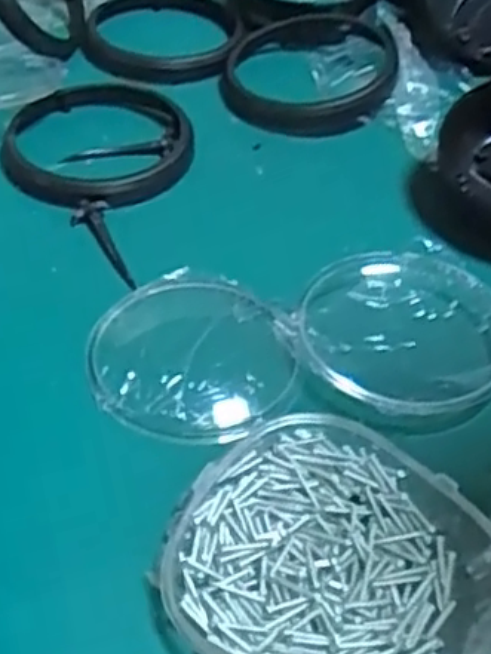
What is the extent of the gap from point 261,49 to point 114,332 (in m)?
0.351

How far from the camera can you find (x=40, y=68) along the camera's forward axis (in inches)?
29.14

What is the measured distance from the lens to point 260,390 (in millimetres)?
489

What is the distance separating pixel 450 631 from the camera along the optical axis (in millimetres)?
387

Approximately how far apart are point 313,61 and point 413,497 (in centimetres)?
45.9

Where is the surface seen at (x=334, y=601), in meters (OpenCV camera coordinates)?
(0.040, 0.122, 0.394)

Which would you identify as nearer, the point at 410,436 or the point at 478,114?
the point at 410,436

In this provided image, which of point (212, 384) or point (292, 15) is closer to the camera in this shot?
point (212, 384)

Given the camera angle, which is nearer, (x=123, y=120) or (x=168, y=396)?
(x=168, y=396)

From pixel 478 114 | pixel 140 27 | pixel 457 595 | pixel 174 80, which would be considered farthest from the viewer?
pixel 140 27

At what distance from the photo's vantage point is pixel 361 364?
1.720 ft

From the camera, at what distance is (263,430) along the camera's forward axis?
45.5cm

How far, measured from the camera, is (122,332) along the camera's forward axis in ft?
1.768

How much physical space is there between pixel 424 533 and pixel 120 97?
1.437 ft

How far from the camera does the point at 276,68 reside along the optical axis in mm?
773

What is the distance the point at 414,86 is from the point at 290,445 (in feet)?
1.226

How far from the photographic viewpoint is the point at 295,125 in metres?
0.687

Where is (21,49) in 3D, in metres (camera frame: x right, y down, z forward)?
(-0.186, -0.230, 0.735)

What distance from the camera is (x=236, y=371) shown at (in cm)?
49.8

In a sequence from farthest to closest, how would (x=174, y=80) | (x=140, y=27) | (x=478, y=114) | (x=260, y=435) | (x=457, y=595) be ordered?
(x=140, y=27), (x=174, y=80), (x=478, y=114), (x=260, y=435), (x=457, y=595)

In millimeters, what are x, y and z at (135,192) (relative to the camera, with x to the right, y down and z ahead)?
(-76, -93, 610)

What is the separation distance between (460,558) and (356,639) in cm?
6.7

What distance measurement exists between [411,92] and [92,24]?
286 mm
